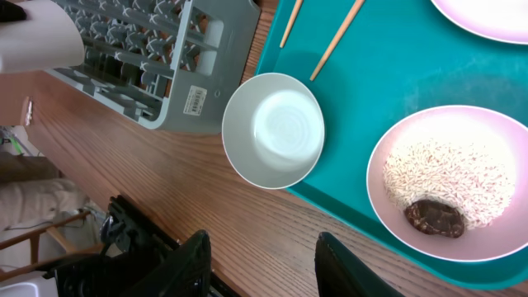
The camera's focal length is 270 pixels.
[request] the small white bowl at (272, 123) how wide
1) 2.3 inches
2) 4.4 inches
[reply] 2) 4.4 inches
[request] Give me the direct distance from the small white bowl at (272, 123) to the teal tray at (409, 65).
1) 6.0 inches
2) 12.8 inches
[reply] 1) 6.0 inches
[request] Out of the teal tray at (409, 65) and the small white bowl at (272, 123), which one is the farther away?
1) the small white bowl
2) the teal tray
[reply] 1) the small white bowl
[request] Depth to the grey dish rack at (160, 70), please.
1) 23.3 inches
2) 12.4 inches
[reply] 2) 12.4 inches
